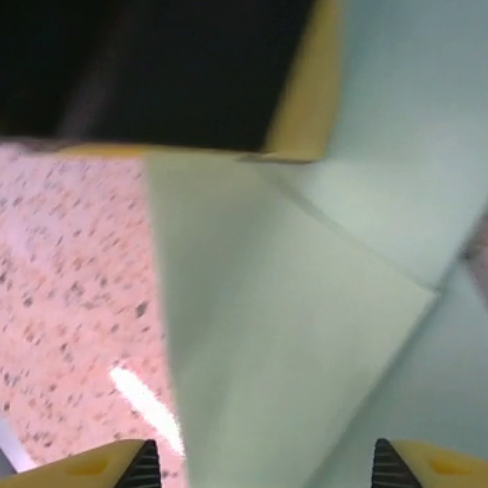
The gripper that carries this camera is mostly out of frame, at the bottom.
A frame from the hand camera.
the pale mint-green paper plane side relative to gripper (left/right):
Right
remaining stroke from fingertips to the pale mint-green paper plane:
5.7 centimetres
